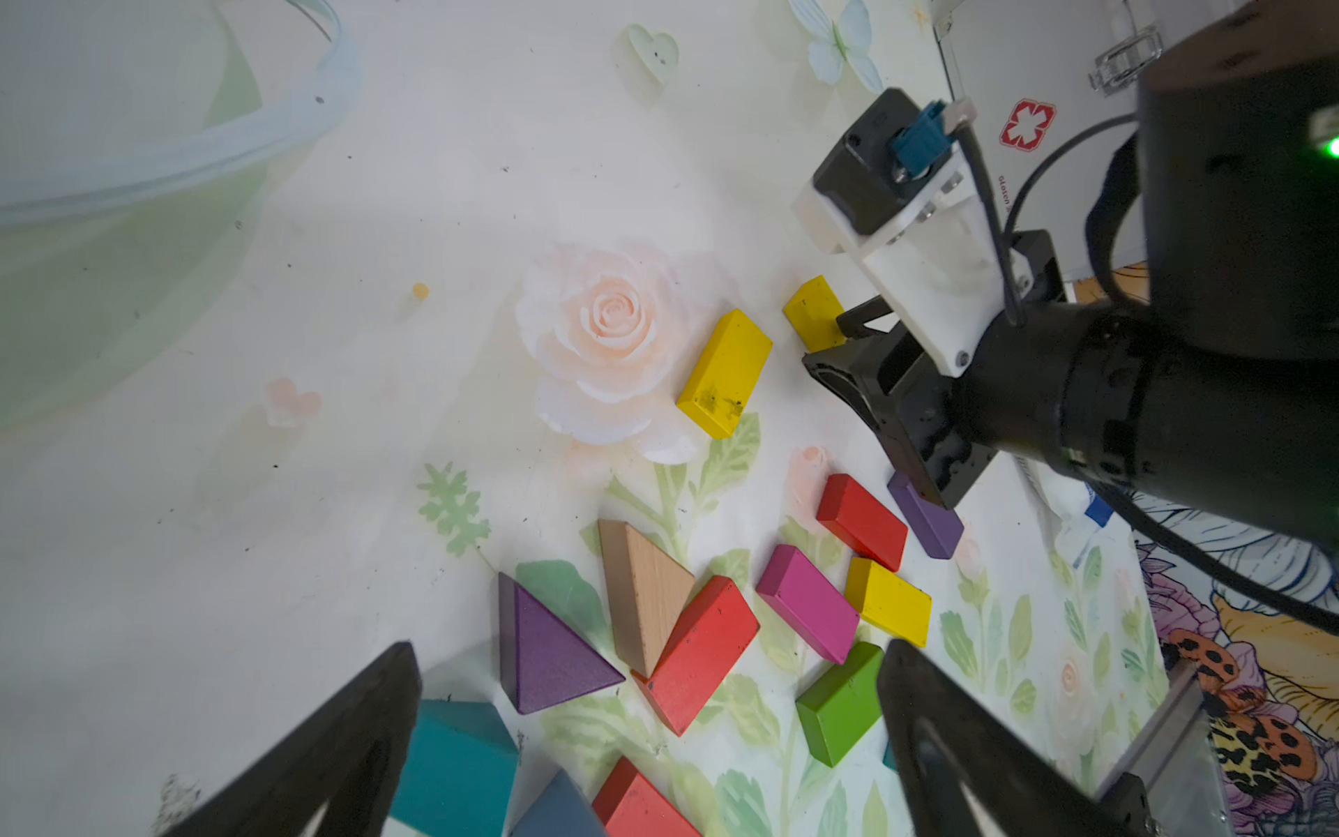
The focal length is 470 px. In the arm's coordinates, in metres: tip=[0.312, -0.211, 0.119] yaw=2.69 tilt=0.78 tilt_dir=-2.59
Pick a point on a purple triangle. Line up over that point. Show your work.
Purple triangle: pixel (542, 652)
Spot straight below the gripper: (525, 579)
Error right in the image ≈ 0.000 m
Error up in the image ≈ -0.019 m
Image right, in the arm's axes = (cos(yaw), sin(yaw)) = (cos(2.69), sin(2.69)) = (-0.900, 0.436)
Image up, in the arm's axes = (-sin(yaw), cos(yaw)) = (-0.436, -0.900)
Move = error right × image right + error up × image up = 0.000 × (-0.900, 0.436) + (-0.019) × (-0.436, -0.900) = (0.008, 0.017) m
Target = tip + move = (0.312, -0.211) + (0.008, 0.017) = (0.320, -0.194) m
Length of the move = √(0.008² + 0.017²) = 0.019 m
Lined up before moving (within 0.02 m)? 0.019 < 0.02, so yes
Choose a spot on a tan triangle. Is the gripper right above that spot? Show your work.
Tan triangle: pixel (641, 591)
Spot straight below the gripper: (525, 579)
Error right in the image ≈ 0.039 m
Error up in the image ≈ -0.003 m
Image right, in the arm's axes = (cos(yaw), sin(yaw)) = (cos(2.69), sin(2.69)) = (-0.900, 0.436)
Image up, in the arm's axes = (-sin(yaw), cos(yaw)) = (-0.436, -0.900)
Move = error right × image right + error up × image up = 0.039 × (-0.900, 0.436) + (-0.003) × (-0.436, -0.900) = (-0.034, 0.020) m
Target = tip + move = (0.312, -0.211) + (-0.034, 0.020) = (0.278, -0.191) m
Length of the move = √((-0.034)² + 0.020²) = 0.039 m
Lined up (within 0.02 m)? 0.039 ≥ 0.02, so no
